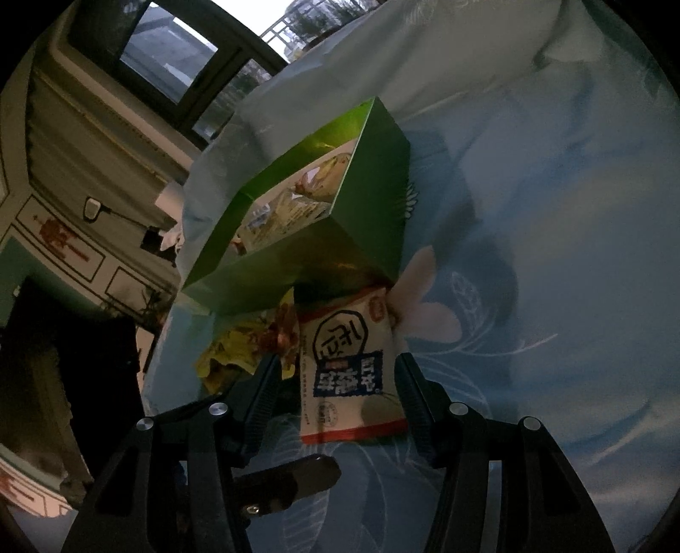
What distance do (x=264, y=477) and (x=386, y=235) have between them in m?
0.148

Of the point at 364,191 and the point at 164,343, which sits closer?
the point at 364,191

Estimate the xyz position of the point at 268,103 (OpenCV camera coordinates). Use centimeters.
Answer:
(-14.1, -38.4, 42.2)

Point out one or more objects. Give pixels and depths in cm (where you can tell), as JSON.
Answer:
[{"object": "white snack packet", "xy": [345, 361], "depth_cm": 14.6}, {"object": "cabinet", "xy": [64, 237]}, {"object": "window", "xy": [179, 55]}, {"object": "green box", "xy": [375, 222], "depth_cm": 15.6}]

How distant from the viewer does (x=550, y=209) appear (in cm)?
11.3

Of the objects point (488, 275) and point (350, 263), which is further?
point (350, 263)

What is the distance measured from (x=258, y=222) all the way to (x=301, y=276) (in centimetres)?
13.2

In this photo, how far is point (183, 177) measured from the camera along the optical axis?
3.902 feet

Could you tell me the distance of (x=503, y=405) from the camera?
0.295ft

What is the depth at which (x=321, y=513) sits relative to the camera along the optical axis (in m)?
0.107

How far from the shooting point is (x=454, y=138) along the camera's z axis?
0.206m

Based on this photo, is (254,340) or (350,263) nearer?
(350,263)

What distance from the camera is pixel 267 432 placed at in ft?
0.548

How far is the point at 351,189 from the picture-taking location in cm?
14.3

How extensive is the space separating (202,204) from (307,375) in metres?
0.764

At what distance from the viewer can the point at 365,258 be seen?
0.148m

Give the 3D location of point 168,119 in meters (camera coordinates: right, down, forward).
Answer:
(-0.938, -0.954, 0.992)

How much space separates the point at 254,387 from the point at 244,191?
1.228 feet
